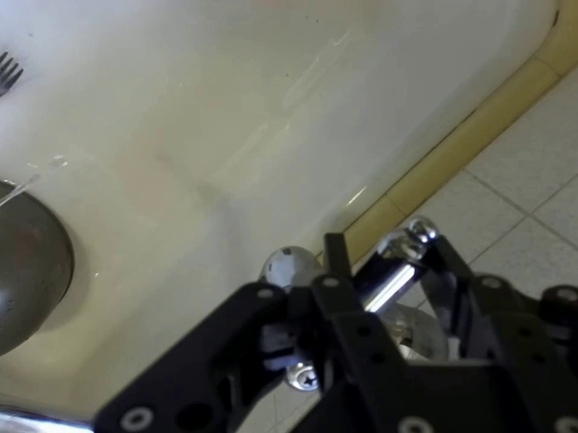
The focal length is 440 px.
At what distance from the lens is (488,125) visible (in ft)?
1.12

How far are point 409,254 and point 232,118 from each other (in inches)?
14.59

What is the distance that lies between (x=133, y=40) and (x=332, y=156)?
232 millimetres

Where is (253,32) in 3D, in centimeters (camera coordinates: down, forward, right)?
(-18.9, 45.7, -3.6)

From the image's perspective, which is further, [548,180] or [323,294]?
[548,180]

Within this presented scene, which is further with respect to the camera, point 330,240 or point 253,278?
point 253,278

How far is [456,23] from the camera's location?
38.2 centimetres

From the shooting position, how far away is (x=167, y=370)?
0.09 m

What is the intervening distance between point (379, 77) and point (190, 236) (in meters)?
0.28

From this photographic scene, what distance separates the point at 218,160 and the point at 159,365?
0.43 meters

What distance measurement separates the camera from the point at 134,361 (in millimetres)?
514

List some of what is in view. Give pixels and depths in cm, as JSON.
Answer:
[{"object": "kettle", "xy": [22, 264], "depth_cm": 45.6}]

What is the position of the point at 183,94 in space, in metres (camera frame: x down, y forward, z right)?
(-0.131, 0.477, -0.112)

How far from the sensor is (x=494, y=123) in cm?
34.1

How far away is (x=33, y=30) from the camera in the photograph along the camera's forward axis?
442 mm

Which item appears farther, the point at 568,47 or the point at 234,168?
the point at 234,168

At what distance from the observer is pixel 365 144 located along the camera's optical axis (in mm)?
407

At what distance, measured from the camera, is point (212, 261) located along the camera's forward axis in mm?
502
